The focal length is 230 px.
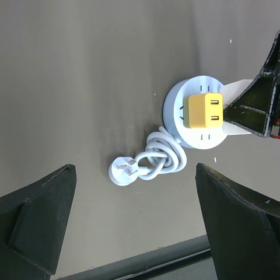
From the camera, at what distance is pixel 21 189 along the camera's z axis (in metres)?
0.099

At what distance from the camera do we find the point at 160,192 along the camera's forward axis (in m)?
0.330

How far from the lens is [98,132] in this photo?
29.2 cm

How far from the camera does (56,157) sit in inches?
10.83

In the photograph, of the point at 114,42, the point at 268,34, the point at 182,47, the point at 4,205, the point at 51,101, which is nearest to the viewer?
the point at 4,205

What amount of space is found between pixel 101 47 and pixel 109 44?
11mm

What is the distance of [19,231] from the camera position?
7.7cm

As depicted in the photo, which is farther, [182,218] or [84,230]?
[182,218]

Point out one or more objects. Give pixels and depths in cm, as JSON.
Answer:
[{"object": "socket hub", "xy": [176, 111], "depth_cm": 29.7}]

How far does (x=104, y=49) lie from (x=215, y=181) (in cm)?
23.5

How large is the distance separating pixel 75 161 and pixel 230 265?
22.5cm

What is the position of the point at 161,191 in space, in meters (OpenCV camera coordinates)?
(0.031, 0.075, 0.331)

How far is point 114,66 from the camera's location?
0.293 metres

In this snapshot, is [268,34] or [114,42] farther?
[268,34]

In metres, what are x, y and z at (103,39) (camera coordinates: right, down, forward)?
(-0.046, -0.126, 0.286)

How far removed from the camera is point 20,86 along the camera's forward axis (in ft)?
0.838

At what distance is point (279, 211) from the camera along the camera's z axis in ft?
0.245

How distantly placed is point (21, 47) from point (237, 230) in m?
0.277
